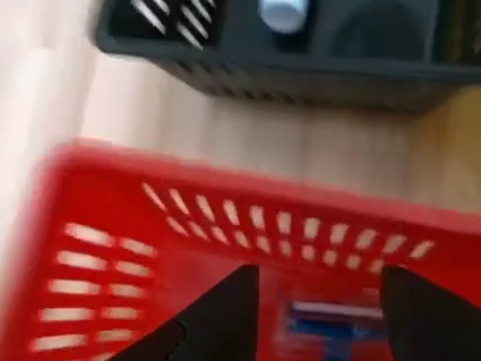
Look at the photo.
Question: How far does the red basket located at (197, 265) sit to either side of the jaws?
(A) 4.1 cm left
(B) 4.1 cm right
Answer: A

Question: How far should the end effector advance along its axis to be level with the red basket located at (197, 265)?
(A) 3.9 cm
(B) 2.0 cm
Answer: A

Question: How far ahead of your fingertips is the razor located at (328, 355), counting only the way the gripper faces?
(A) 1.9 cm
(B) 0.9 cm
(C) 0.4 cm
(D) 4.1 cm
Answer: A

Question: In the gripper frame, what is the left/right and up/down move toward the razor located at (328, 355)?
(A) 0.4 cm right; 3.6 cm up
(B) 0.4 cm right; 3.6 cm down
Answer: B

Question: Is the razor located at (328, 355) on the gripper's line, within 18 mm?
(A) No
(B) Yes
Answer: A

